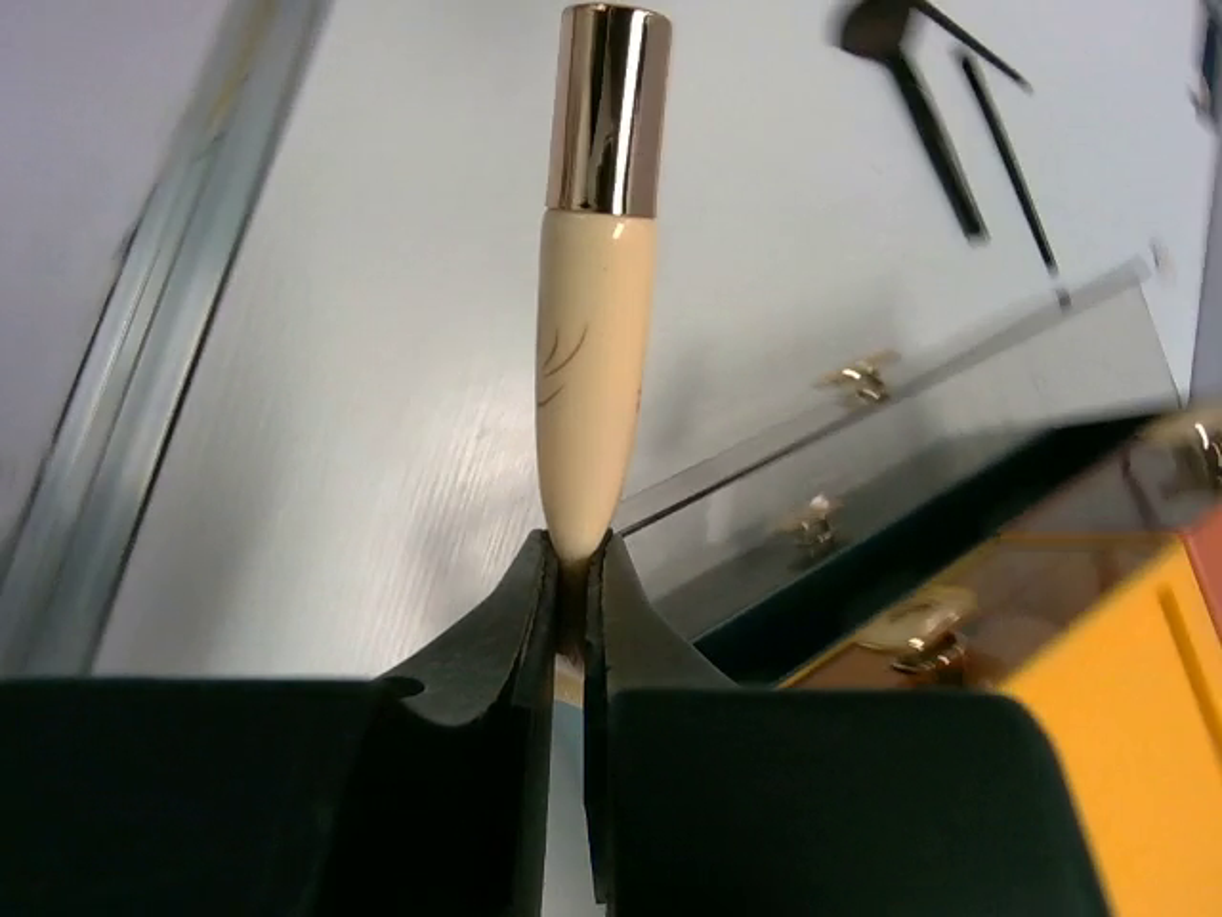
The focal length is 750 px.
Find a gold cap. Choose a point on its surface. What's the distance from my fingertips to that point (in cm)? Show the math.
Where the fingertips would meet: at (580, 552), depth ≈ 14.9 cm
Gold cap: at (613, 46), depth ≈ 10.5 cm
Forward = object depth - fingertip depth = 10.5 - 14.9 = -4.4 cm
Right of the fingertips ≈ 0.7 cm
Down from the fingertips ≈ -7.6 cm
Straight-line distance = √(forward² + right² + down²) = √((-4.4)² + 0.7² + (-7.6)²) = 8.8 cm
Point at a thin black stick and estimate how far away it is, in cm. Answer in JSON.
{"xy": [965, 58], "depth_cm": 54.7}
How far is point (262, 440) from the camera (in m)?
0.350
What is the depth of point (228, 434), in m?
0.345
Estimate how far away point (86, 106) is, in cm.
33.1
